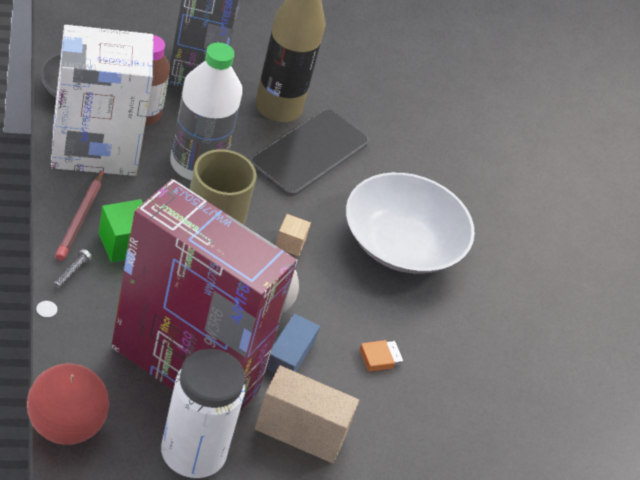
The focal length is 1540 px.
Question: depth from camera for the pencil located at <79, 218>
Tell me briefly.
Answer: Roughly 1.71 m.

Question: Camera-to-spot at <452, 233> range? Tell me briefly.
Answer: That's 1.80 m.

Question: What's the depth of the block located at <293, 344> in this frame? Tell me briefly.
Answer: Somewhere near 1.63 m.

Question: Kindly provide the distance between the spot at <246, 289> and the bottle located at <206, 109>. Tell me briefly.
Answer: roughly 0.35 m

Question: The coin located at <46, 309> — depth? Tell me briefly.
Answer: The coin located at <46, 309> sits about 1.63 m away.

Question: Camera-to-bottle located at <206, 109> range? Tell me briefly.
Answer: It's 1.71 m away.

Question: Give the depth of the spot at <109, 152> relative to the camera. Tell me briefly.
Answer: Around 1.75 m.

